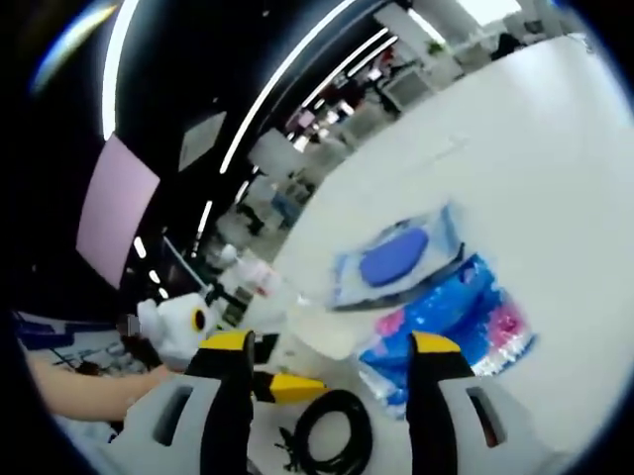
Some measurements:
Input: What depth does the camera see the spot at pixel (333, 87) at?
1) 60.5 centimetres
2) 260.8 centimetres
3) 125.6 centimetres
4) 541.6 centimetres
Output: 2
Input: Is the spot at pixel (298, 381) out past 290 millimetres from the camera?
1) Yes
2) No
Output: 2
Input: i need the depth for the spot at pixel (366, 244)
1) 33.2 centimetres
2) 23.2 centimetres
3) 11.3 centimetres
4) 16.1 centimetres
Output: 1
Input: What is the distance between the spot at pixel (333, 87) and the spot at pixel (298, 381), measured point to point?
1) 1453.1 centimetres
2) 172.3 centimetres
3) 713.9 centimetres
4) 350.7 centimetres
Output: 4
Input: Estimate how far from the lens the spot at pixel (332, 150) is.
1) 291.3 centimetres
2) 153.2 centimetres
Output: 1
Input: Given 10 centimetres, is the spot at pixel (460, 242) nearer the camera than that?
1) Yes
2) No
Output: 2
